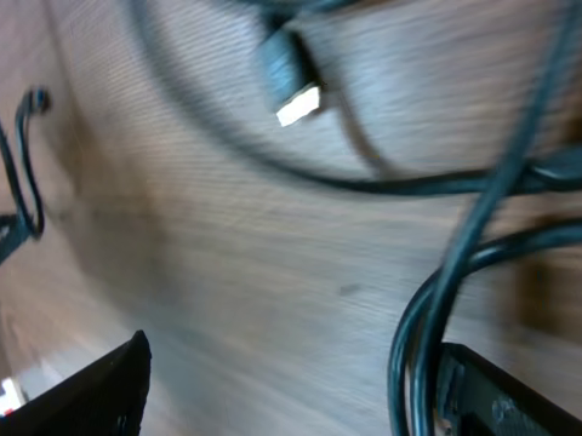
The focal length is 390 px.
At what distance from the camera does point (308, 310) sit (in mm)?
150

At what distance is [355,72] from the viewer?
4.31 inches

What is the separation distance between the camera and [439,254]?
0.354 feet

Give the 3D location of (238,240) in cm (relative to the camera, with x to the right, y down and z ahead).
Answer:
(-2.2, 1.0, 16.8)

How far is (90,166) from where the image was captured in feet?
0.826

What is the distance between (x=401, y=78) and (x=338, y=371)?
0.349 ft

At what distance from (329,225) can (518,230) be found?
0.057 m

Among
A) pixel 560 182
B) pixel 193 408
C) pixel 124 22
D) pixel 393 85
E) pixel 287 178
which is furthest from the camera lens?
pixel 193 408

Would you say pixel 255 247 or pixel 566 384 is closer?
pixel 566 384

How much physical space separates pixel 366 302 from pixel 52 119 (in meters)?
0.256

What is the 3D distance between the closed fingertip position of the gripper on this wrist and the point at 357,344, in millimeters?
50

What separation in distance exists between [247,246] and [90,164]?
0.147 m

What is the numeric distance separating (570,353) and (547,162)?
4.6 cm

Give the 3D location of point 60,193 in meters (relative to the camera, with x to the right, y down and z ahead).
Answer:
(-0.178, -0.019, 0.306)

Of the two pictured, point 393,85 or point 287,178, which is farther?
point 287,178

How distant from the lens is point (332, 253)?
0.134 meters

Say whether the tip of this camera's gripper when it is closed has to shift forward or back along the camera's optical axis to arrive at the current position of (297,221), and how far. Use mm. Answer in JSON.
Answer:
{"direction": "forward", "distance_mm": 46}

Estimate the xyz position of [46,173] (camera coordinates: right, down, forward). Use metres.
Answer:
(-0.195, -0.035, 0.315)

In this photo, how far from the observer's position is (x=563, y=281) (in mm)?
89

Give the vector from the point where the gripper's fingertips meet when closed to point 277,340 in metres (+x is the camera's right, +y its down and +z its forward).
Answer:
(-0.007, 0.018, 0.075)

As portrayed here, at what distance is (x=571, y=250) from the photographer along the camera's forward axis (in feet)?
0.282

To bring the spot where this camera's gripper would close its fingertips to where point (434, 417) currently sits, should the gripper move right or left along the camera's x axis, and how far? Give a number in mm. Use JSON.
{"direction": "right", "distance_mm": 39}

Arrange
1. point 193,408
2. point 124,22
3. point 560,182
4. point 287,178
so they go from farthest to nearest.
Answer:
point 193,408
point 124,22
point 287,178
point 560,182

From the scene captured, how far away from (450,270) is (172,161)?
0.446ft

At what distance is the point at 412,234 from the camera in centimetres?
11.2

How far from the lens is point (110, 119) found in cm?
21.5

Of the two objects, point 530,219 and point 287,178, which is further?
point 287,178
